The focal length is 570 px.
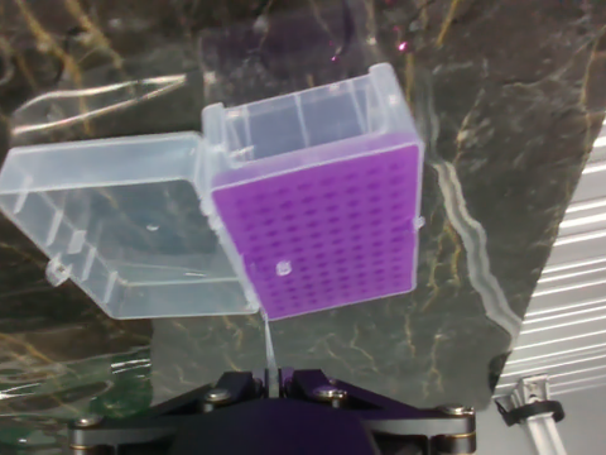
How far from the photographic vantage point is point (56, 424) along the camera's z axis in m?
0.522

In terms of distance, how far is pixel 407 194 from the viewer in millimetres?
234

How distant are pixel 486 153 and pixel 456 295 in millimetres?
164

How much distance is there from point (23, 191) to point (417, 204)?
15.9 cm

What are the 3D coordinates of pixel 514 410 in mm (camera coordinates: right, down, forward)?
(241, 208, 665)

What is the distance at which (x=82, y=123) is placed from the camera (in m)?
0.232

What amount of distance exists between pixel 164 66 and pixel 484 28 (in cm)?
12.6

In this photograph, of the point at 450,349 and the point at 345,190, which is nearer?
the point at 345,190

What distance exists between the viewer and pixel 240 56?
0.218 metres

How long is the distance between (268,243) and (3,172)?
11.2 centimetres

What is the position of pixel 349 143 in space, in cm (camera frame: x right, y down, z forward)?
(1.7, -3.1, 21.3)

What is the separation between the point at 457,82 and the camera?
0.251m

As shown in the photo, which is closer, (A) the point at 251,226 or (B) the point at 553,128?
(A) the point at 251,226

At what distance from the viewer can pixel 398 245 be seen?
0.267m

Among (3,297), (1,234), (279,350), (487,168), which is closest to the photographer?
(1,234)

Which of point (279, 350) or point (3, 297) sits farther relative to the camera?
point (279, 350)

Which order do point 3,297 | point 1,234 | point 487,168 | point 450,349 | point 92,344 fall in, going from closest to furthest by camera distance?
point 1,234 < point 487,168 < point 3,297 < point 92,344 < point 450,349

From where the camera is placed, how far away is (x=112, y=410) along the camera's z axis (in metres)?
0.515

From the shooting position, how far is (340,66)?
231 mm

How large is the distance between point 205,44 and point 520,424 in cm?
63.6

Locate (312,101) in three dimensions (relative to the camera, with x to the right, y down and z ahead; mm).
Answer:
(4, -51, 233)

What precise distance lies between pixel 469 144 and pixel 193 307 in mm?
173

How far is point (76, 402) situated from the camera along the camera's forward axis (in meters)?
0.486
